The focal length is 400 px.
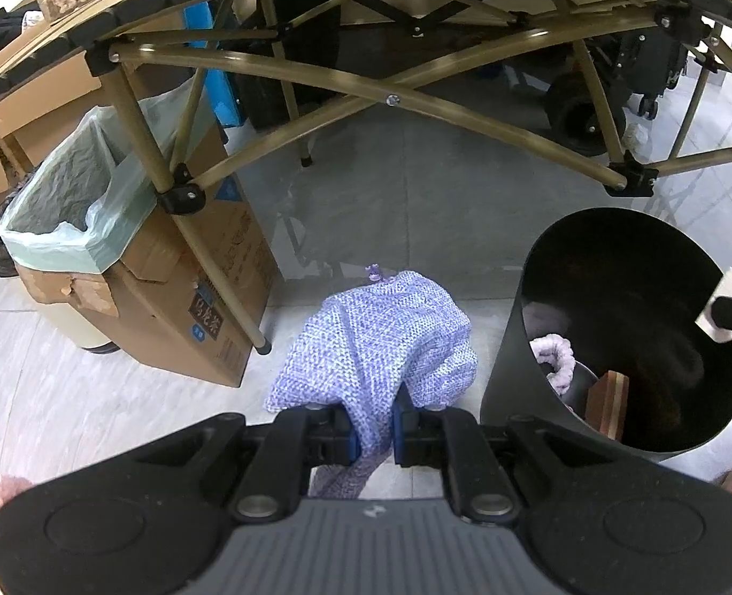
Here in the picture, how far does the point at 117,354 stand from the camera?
0.604 metres

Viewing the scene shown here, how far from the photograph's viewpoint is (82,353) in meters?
0.613

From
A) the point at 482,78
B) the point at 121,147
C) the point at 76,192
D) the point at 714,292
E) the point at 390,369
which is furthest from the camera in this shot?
the point at 482,78

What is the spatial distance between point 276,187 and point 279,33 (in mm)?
317

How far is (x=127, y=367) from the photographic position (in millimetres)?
588

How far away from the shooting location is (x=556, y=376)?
443mm

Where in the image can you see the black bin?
(507, 360)

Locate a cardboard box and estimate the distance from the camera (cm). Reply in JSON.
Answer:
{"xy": [176, 307], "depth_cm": 39.2}

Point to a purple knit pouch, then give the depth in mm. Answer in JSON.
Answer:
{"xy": [379, 338], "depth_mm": 136}

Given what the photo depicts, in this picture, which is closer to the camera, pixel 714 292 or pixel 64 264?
pixel 714 292

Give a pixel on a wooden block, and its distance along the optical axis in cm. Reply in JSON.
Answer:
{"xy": [611, 404], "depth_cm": 40.0}

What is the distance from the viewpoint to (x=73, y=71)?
51.2 centimetres

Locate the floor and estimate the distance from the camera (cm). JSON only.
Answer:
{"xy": [406, 211], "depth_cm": 69.7}

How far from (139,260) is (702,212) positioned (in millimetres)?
991

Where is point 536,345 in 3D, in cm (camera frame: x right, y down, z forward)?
(21.5, 6.1, 46.9)

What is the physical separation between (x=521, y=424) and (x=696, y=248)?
32.5cm

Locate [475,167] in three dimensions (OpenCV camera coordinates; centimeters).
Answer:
(21.5, -25.7, 74.1)

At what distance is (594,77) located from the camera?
29.5 centimetres

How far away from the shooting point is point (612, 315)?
1.307ft

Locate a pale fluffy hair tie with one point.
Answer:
[555, 360]

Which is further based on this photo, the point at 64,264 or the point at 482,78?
the point at 482,78

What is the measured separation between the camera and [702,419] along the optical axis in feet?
0.791

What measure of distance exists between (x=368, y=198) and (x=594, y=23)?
0.569 m
